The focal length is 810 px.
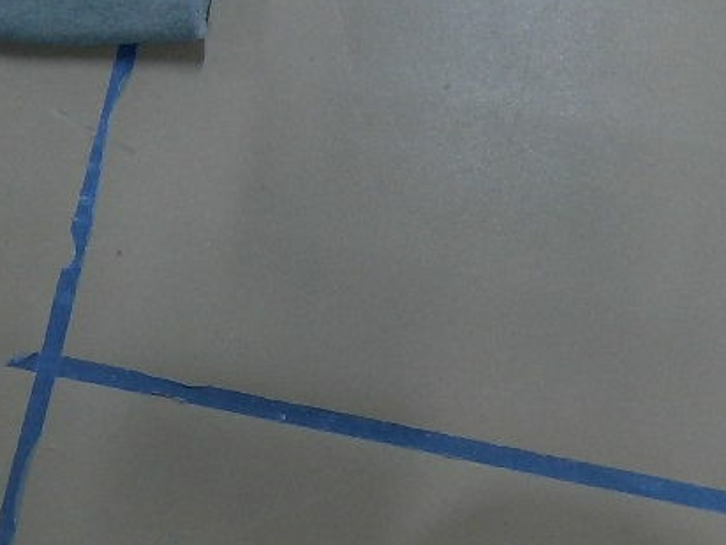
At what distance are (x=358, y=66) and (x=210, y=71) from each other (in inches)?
2.84

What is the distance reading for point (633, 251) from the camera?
0.38 m

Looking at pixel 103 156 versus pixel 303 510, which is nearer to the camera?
pixel 303 510

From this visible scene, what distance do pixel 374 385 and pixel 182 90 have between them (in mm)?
170

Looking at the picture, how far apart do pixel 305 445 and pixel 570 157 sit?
0.18 metres

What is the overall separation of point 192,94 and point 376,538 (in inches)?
8.96

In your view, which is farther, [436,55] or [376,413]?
[436,55]

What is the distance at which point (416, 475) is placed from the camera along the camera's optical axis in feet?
1.20

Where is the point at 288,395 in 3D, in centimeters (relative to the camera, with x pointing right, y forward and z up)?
(-3.5, 37.5, -5.7)

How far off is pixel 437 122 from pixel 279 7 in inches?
3.82

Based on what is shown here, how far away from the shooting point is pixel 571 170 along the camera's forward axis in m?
0.38

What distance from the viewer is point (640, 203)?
0.38 metres

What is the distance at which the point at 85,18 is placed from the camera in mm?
393

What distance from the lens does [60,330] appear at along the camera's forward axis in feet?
1.27

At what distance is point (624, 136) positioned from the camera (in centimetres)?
38.5

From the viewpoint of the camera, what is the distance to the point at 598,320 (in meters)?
0.37

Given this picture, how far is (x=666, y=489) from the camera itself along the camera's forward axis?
1.176ft

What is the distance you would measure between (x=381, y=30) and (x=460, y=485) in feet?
0.72

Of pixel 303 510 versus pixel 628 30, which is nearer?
pixel 303 510

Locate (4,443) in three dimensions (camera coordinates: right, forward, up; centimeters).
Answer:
(-16.7, 38.0, -8.0)

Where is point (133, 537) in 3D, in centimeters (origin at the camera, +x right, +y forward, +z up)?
(-10.5, 37.0, -12.1)
